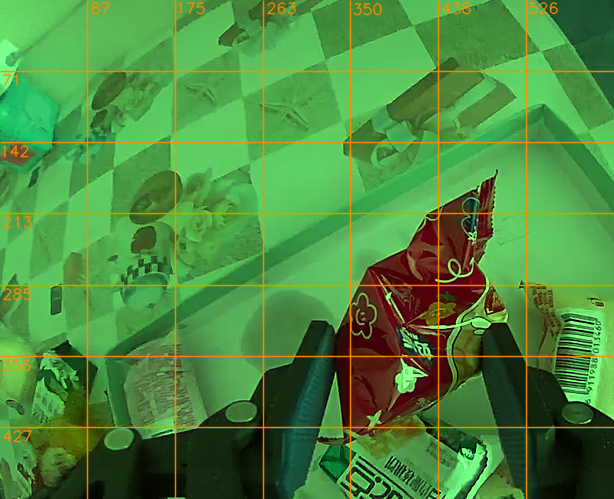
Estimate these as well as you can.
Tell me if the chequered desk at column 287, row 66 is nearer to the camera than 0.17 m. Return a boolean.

False

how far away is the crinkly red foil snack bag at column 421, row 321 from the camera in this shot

Approximately 0.103 m

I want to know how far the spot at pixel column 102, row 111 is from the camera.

Approximately 0.379 m

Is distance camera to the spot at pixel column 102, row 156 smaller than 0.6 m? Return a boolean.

True

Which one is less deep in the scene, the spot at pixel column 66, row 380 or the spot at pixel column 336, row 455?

The spot at pixel column 336, row 455

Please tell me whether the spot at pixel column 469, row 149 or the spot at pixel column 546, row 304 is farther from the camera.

The spot at pixel column 469, row 149

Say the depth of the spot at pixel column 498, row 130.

Approximately 0.185 m

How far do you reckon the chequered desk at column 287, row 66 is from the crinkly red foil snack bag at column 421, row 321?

Approximately 0.244 m

